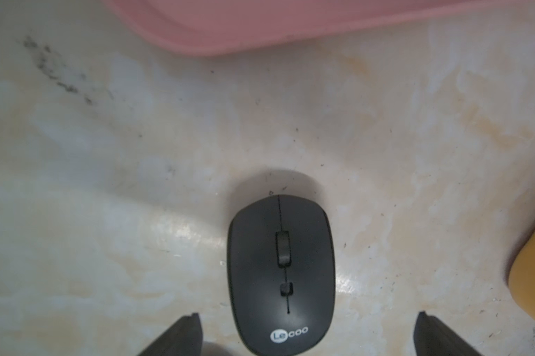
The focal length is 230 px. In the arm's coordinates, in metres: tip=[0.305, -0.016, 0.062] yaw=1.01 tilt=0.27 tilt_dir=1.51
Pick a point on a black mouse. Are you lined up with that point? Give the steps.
Black mouse: at (280, 240)
Where the gripper would land: (287, 275)
Gap right in the image ~ -0.003 m
Gap up in the image ~ 0.017 m
Image right, in the arm's axes = (cos(yaw), sin(yaw)) = (cos(1.01), sin(1.01)) = (0.532, 0.847)
Image up, in the arm's axes = (-sin(yaw), cos(yaw)) = (-0.847, 0.532)
Move = gap right * image right + gap up * image up = -0.003 * (0.532, 0.847) + 0.017 * (-0.847, 0.532) = (-0.016, 0.007) m
New position = tip + move = (0.305, -0.016) + (-0.016, 0.007) = (0.289, -0.009) m
Distance to move = sqrt((-0.016)**2 + 0.007**2) = 0.017 m
Lined up (within 0.02 m)? 0.017 < 0.02, so yes
